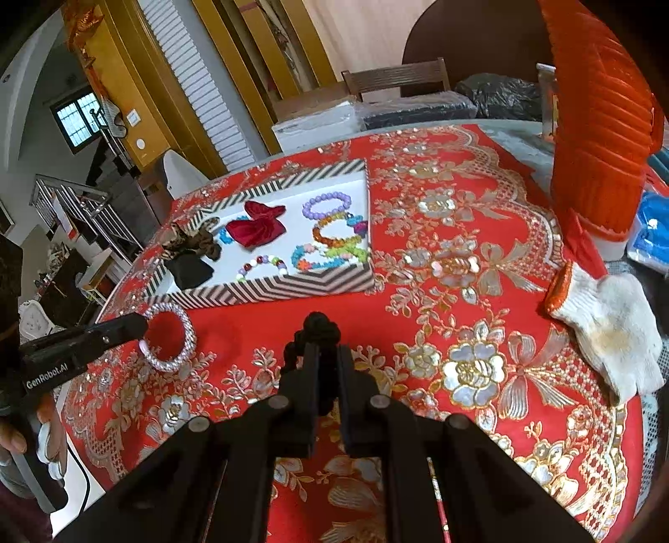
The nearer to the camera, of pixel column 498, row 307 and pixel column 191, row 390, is pixel column 498, row 307.
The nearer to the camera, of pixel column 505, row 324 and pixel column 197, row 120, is pixel column 505, row 324.
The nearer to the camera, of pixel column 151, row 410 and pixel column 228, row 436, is pixel column 228, row 436.
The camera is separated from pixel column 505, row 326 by 16.1 cm.
